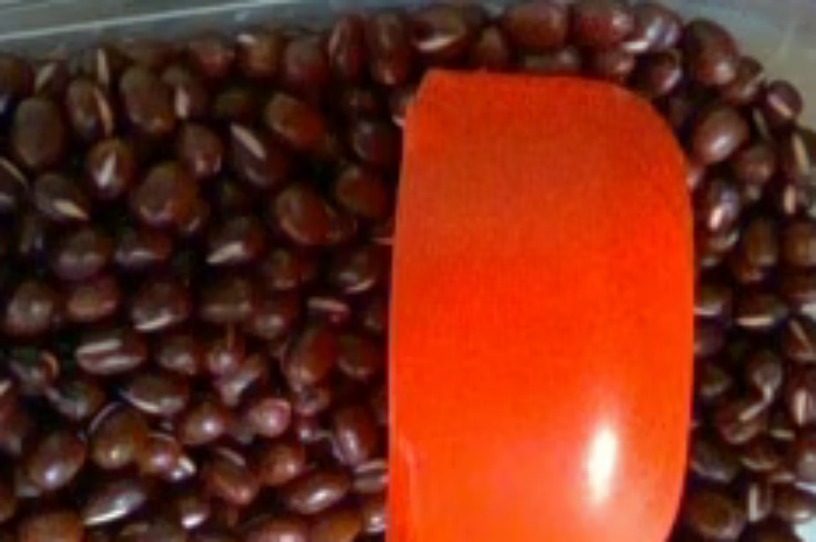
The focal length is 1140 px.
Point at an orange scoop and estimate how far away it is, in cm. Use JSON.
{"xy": [541, 264], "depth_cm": 11.0}
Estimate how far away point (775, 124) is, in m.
0.134
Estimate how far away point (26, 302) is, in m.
0.119
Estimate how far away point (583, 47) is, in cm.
12.7
